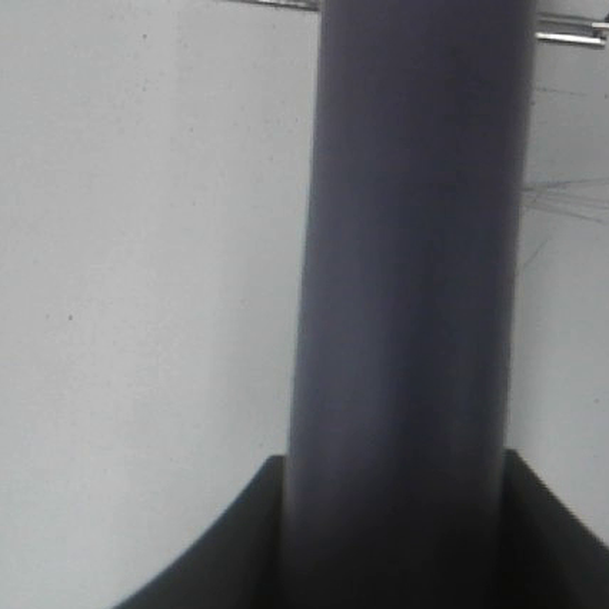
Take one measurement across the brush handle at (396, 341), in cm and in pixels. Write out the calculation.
Real span ~ 2.9 cm
Opposite edges: (299, 334), (507, 350)
Span in pixels = sqrt((507 - 299)**2 + (350 - 334)**2) = 209 px
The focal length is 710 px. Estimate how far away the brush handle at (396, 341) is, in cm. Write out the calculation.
Distance from the camera = focal length * real span / span in pixels = 710 * 2.9 / 209 = 9.9 cm
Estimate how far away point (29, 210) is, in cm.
20.7
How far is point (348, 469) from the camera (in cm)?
9.2
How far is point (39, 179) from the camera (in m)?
0.21
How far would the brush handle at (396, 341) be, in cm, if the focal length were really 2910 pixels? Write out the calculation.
Distance from the camera = focal length * real span / span in pixels = 2910 * 2.9 / 209 = 40.4 cm
